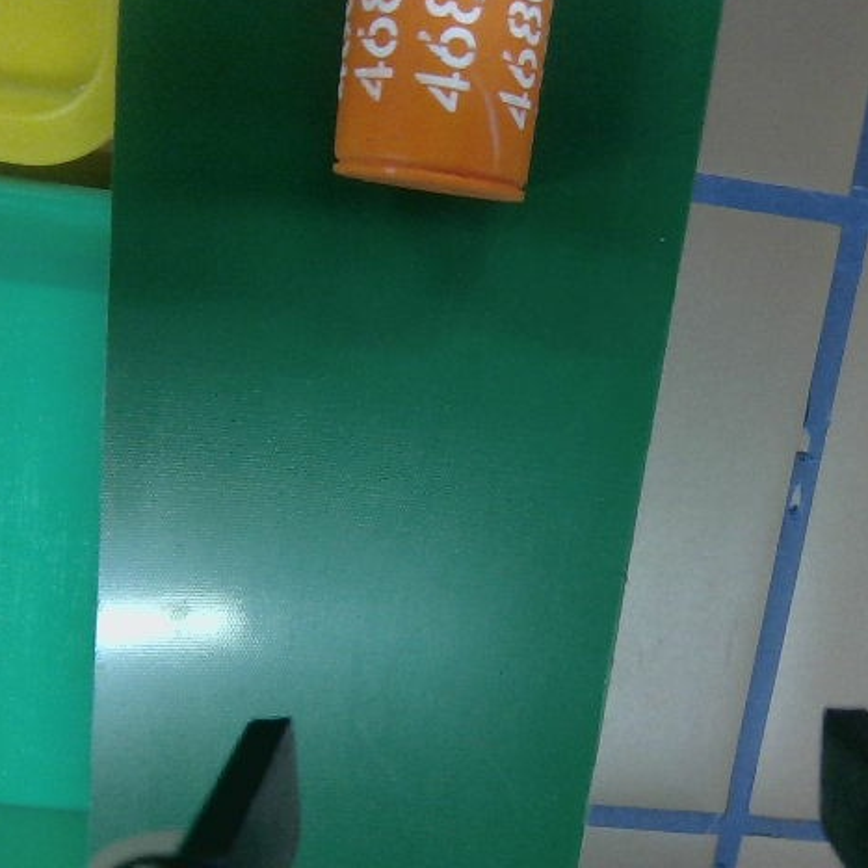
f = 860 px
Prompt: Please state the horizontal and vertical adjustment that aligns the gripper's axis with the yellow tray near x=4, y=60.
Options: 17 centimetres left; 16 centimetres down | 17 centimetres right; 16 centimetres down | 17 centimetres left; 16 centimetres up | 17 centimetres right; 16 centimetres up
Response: 17 centimetres left; 16 centimetres up

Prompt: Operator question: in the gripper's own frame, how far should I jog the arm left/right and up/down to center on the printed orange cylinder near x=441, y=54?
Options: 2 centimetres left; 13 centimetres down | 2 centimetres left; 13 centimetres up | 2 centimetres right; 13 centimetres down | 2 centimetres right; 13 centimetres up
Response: 2 centimetres left; 13 centimetres up

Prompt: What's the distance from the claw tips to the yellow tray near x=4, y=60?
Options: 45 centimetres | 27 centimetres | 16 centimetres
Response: 27 centimetres

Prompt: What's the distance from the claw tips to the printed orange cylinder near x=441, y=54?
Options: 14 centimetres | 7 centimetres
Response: 14 centimetres

